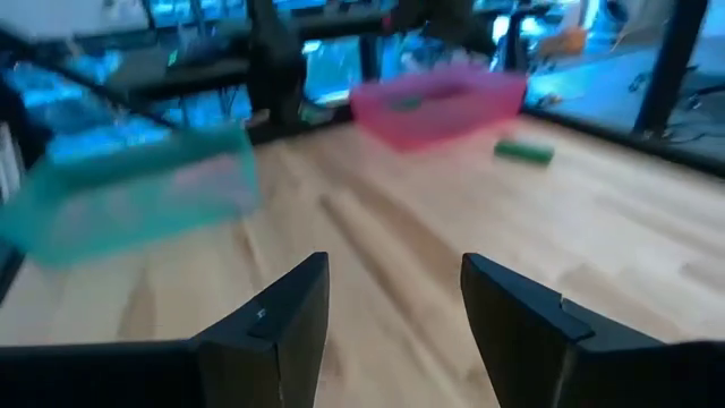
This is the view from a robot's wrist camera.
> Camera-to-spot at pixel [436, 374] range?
247 mm
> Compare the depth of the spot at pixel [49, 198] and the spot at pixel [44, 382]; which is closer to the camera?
The spot at pixel [44, 382]
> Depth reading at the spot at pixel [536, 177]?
459 mm
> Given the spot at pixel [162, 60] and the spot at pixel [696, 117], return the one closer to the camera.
The spot at pixel [162, 60]
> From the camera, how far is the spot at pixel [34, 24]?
2297 mm
